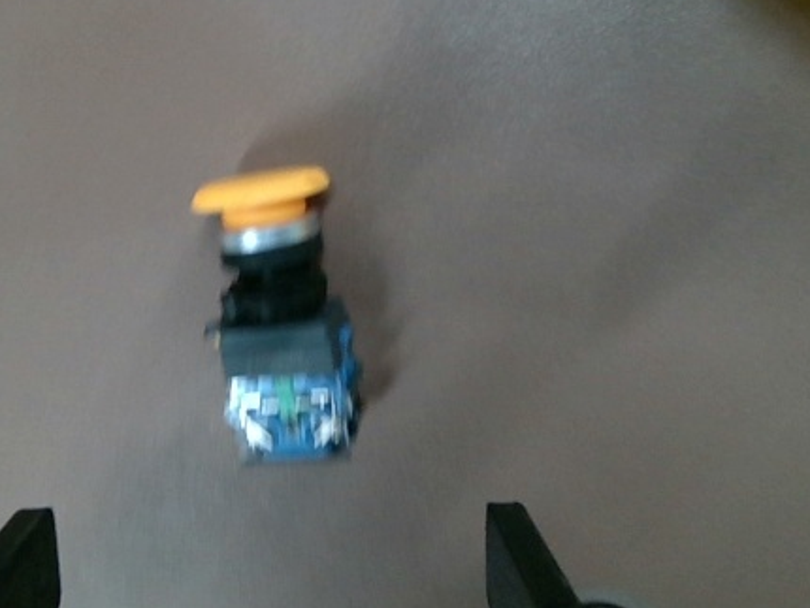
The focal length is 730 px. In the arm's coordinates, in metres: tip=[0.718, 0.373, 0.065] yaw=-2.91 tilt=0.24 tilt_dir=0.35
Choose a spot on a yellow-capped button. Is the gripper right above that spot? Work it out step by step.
Yellow-capped button: pixel (268, 198)
Where the gripper would land: (315, 446)
Gap right in the picture ~ -0.011 m
Gap up in the picture ~ 0.069 m
Picture right, in the arm's axes = (cos(yaw), sin(yaw)) = (cos(-2.91), sin(-2.91)) = (-0.973, -0.230)
Picture up, in the arm's axes = (-sin(yaw), cos(yaw)) = (0.230, -0.973)
Move = gap right * picture right + gap up * picture up = -0.011 * (-0.973, -0.230) + 0.069 * (0.230, -0.973) = (0.027, -0.065) m
Target = tip + move = (0.718, 0.373) + (0.027, -0.065) = (0.745, 0.308) m
Length of the move = sqrt(0.027**2 + (-0.065)**2) = 0.070 m
Lined up (within 0.02 m)? 0.070 >= 0.02, so no
